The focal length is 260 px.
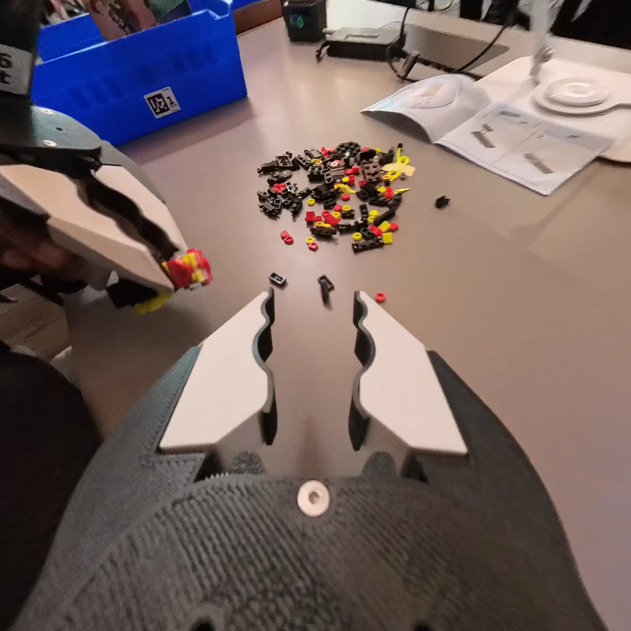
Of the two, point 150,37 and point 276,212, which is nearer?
point 276,212

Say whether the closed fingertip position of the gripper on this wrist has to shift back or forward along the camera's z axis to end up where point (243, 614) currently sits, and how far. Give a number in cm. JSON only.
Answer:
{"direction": "back", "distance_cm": 11.5}

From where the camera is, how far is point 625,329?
183mm

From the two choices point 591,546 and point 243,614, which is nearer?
point 243,614

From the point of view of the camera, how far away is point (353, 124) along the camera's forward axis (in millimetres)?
359

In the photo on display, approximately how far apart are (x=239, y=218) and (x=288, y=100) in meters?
0.27

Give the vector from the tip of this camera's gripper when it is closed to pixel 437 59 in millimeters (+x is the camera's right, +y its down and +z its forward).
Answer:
(194, -394, 270)

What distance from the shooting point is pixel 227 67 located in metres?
0.40

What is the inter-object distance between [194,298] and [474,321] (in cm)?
23.7

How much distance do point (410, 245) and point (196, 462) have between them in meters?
0.24

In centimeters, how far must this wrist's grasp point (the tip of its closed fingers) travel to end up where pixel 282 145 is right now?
29.9

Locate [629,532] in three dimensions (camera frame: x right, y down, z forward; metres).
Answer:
(0.159, 0.110, 0.134)

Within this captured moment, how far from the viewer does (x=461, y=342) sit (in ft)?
0.64

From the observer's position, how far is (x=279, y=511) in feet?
0.16

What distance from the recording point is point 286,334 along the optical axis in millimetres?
215

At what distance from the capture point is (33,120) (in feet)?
0.54

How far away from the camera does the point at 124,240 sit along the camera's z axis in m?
0.14

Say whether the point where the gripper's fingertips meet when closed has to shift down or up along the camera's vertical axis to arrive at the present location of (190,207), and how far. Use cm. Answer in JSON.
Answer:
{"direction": "up", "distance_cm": 11.3}

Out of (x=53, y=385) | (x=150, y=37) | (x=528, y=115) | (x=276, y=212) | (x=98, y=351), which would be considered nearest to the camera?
(x=53, y=385)

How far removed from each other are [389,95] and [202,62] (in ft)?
0.89

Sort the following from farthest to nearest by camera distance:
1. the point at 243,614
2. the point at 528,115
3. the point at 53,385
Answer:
the point at 528,115 → the point at 53,385 → the point at 243,614

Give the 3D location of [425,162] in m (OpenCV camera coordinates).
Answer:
(0.125, -0.173, 0.300)

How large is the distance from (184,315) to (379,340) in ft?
0.65

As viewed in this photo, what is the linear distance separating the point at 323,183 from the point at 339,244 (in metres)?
0.10

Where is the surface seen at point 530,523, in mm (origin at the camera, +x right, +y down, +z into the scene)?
(41, 39, 50)

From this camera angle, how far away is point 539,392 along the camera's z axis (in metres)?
0.17

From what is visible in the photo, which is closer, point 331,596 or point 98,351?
point 331,596
